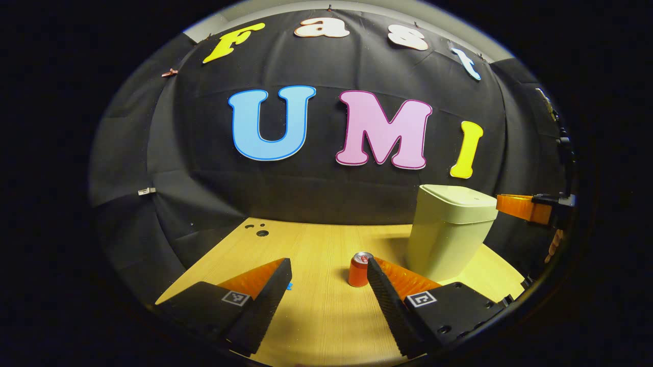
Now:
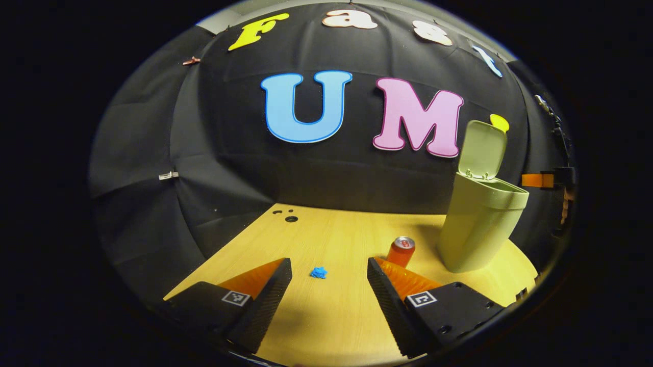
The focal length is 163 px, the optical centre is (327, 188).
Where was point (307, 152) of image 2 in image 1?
[273, 169]
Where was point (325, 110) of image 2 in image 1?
[288, 127]
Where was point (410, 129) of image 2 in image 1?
[374, 143]
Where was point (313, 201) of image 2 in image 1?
[282, 215]
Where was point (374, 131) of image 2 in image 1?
[337, 147]
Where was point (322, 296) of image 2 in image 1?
[288, 307]
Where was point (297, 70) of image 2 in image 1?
[263, 86]
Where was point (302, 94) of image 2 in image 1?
[266, 111]
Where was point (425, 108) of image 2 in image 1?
[390, 120]
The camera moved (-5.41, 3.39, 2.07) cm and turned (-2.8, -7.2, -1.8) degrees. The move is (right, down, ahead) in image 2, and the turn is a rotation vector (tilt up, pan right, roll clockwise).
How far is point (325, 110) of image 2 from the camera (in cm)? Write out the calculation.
Same point in image 1: (288, 127)
Lens distortion: too large to triangulate
Depth ≈ 50.2 cm
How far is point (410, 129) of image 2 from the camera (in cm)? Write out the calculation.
Same point in image 1: (374, 143)
Lens distortion: too large to triangulate
Depth ≈ 48.9 cm
